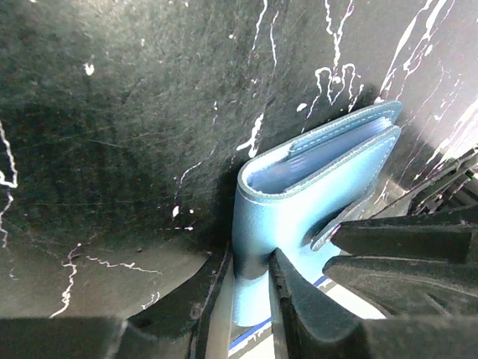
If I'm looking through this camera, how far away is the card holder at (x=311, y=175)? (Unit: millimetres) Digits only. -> 120
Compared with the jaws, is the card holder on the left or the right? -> right
